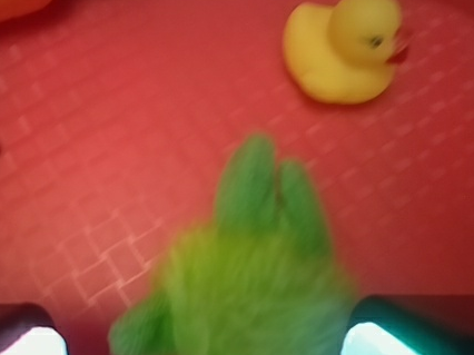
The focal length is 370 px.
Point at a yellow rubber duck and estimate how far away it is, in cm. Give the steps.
Pixel: (342, 48)
Edges: (286, 63), (405, 36)
Apparent size = √((405 − 286)² + (63 − 36)²) = 122 px
Actual size ≈ 3.1 cm
Distance from the camera = focal length × actual size / apparent size = 370 × 3.1 / 122 = 9.4 cm
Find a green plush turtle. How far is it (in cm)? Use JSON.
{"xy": [243, 315], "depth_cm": 6.5}
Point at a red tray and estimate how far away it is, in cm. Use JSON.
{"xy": [117, 97], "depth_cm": 10.6}
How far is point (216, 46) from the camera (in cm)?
11.3
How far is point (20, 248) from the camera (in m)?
0.094
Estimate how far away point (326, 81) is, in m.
0.099
